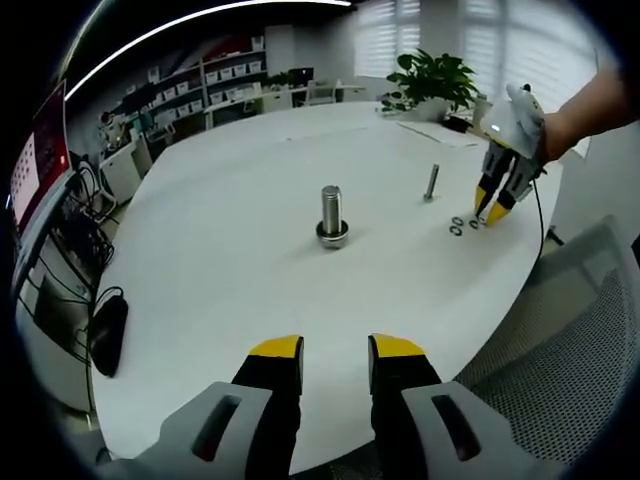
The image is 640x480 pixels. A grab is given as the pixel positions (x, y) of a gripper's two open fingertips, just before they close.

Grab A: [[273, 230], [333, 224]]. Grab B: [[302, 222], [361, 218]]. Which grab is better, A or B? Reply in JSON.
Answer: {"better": "B", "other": "slips"}

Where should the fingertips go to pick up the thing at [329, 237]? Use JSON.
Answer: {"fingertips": [[313, 216], [349, 214]]}

